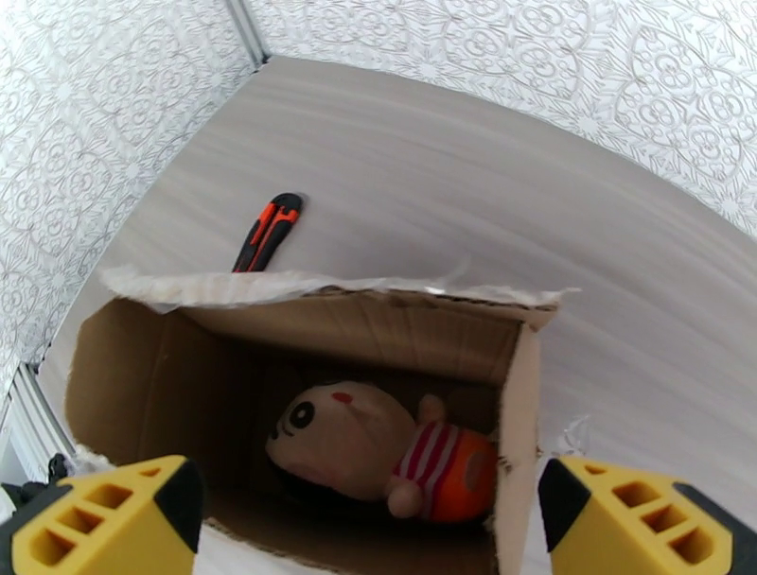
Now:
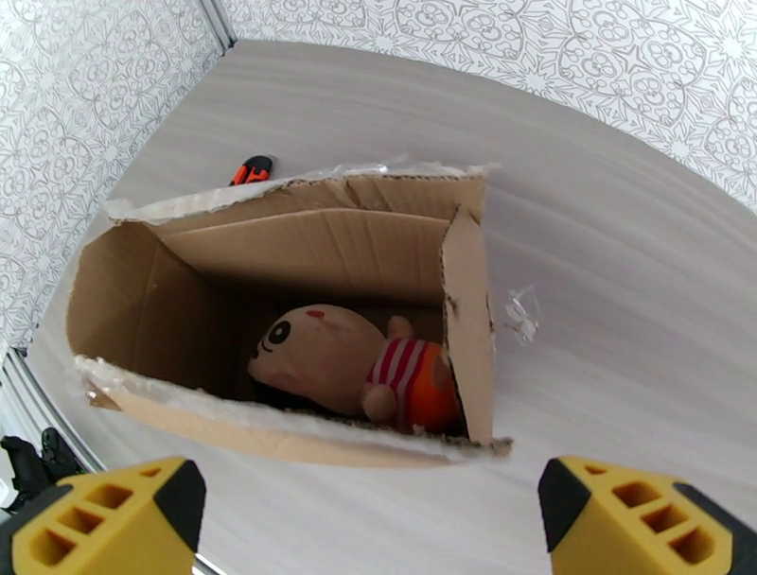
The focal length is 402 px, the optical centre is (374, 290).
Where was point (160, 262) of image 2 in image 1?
[172, 330]
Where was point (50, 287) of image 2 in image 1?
[65, 306]
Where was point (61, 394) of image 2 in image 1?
hidden
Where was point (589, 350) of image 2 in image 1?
[625, 432]
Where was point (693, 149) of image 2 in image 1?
[743, 208]
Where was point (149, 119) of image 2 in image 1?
[174, 136]
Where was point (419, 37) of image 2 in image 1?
[467, 67]
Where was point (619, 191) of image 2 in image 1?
[669, 255]
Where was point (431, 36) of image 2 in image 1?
[480, 67]
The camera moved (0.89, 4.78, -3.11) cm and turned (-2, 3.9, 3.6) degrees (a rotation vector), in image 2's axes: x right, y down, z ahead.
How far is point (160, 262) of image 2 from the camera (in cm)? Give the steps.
Match in image 1: (172, 330)
Lens distortion: too large to triangulate
Estimated depth ≈ 26.2 cm
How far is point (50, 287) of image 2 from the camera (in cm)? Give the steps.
Match in image 1: (65, 306)
Lens distortion: too large to triangulate
Estimated depth ≈ 52.3 cm
